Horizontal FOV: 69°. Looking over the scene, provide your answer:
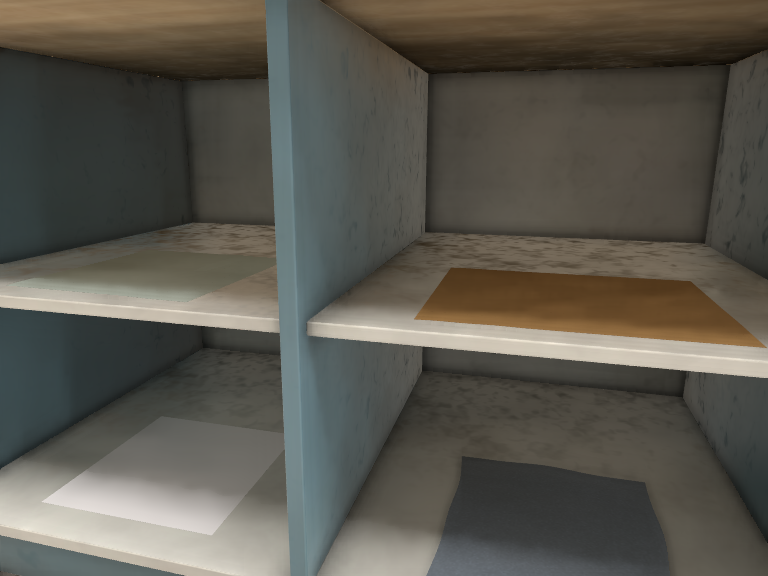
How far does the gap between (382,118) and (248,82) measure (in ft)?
1.953

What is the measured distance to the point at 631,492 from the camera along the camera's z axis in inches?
35.48

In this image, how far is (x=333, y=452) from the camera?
77.1 cm

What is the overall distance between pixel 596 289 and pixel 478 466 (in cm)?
38.3

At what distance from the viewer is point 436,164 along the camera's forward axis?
1.280 m

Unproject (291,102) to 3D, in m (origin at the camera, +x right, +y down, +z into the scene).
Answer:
(-0.094, -0.188, 0.568)

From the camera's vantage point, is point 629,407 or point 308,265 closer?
point 308,265

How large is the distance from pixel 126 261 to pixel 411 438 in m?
0.609

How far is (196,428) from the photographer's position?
3.646ft

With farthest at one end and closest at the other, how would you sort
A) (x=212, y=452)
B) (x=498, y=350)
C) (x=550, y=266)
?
(x=212, y=452), (x=550, y=266), (x=498, y=350)

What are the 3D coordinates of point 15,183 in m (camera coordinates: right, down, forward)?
(-0.634, -0.180, 0.965)

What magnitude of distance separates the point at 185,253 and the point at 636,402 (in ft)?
3.258

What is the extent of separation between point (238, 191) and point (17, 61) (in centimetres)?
55.1

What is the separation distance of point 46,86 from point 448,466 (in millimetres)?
989

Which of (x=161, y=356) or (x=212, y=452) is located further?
(x=161, y=356)

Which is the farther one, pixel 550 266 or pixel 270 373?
pixel 270 373

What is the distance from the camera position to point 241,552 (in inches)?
30.40

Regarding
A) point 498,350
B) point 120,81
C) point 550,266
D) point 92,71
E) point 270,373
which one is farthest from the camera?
point 270,373

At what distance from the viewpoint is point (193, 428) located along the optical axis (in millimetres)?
1111

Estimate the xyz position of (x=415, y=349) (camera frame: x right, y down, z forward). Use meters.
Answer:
(0.073, 0.143, 1.306)

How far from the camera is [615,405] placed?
1.217 meters

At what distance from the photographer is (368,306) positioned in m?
0.702

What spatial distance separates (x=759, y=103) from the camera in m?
0.935
